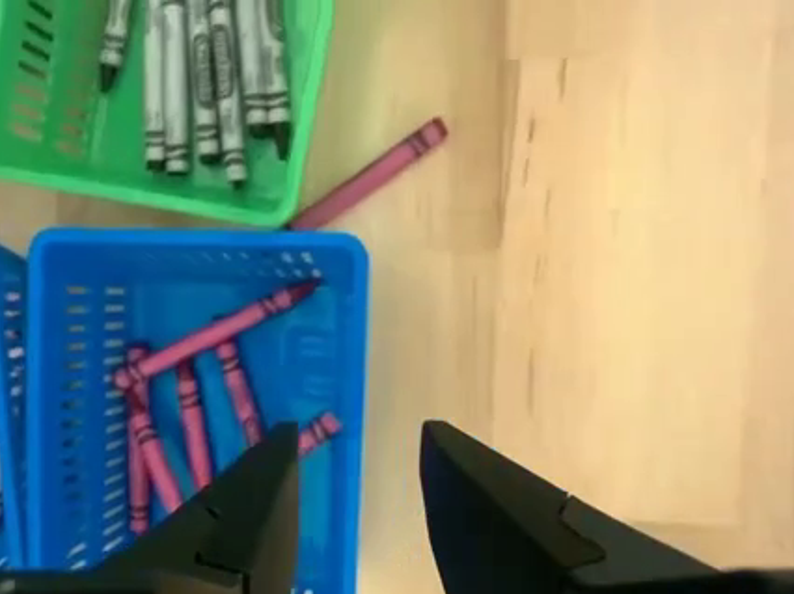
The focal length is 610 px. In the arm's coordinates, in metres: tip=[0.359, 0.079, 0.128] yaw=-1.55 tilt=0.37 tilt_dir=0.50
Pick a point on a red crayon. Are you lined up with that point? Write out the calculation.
Red crayon: at (323, 427)
Going straight down, the gripper lands at: (392, 373)
Error right in the image ≈ -0.026 m
Error up in the image ≈ -0.019 m
Image right, in the arm's axes = (cos(yaw), sin(yaw)) = (cos(-1.55), sin(-1.55)) = (0.021, -1.000)
Image up, in the arm's axes = (-sin(yaw), cos(yaw)) = (1.000, 0.021)
Move = error right × image right + error up × image up = -0.026 × (0.021, -1.000) + (-0.019) × (1.000, 0.021) = (-0.020, 0.026) m
Goal = tip + move = (0.359, 0.079) + (-0.020, 0.026) = (0.339, 0.105) m
Distance to move = √((-0.020)² + 0.026²) = 0.033 m
Lined up (within 0.02 m)? 0.033 ≥ 0.02, so no
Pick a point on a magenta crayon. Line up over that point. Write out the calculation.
Magenta crayon: at (282, 300)
Going straight down, the gripper lands at: (392, 373)
Error right in the image ≈ -0.041 m
Error up in the image ≈ 0.029 m
Image right, in the arm's axes = (cos(yaw), sin(yaw)) = (cos(-1.55), sin(-1.55)) = (0.021, -1.000)
Image up, in the arm's axes = (-sin(yaw), cos(yaw)) = (1.000, 0.021)
Move = error right × image right + error up × image up = -0.041 × (0.021, -1.000) + 0.029 × (1.000, 0.021) = (0.028, 0.042) m
Goal = tip + move = (0.359, 0.079) + (0.028, 0.042) = (0.387, 0.121) m
Distance to move = √(0.028² + 0.042²) = 0.050 m
Lined up before moving (within 0.02 m)? 0.050 ≥ 0.02, so no
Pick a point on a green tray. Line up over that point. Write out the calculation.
Green tray: at (58, 131)
Going straight down, the gripper lands at: (392, 373)
Error right in the image ≈ -0.128 m
Error up in the image ≈ 0.094 m
Image right, in the arm's axes = (cos(yaw), sin(yaw)) = (cos(-1.55), sin(-1.55)) = (0.021, -1.000)
Image up, in the arm's axes = (-sin(yaw), cos(yaw)) = (1.000, 0.021)
Move = error right × image right + error up × image up = -0.128 × (0.021, -1.000) + 0.094 × (1.000, 0.021) = (0.091, 0.130) m
Goal = tip + move = (0.359, 0.079) + (0.091, 0.130) = (0.450, 0.209) m
Distance to move = √(0.091² + 0.130²) = 0.159 m
Lined up before moving (within 0.02 m)? 0.159 ≥ 0.02, so no
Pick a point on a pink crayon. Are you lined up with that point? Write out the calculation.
Pink crayon: at (187, 378)
Going straight down, the gripper lands at: (392, 373)
Error right in the image ≈ -0.082 m
Error up in the image ≈ -0.002 m
Image right, in the arm's axes = (cos(yaw), sin(yaw)) = (cos(-1.55), sin(-1.55)) = (0.021, -1.000)
Image up, in the arm's axes = (-sin(yaw), cos(yaw)) = (1.000, 0.021)
Move = error right × image right + error up × image up = -0.082 × (0.021, -1.000) + (-0.002) × (1.000, 0.021) = (-0.004, 0.082) m
Goal = tip + move = (0.359, 0.079) + (-0.004, 0.082) = (0.355, 0.161) m
Distance to move = √((-0.004)² + 0.082²) = 0.082 m
Lined up (within 0.02 m)? 0.082 ≥ 0.02, so no
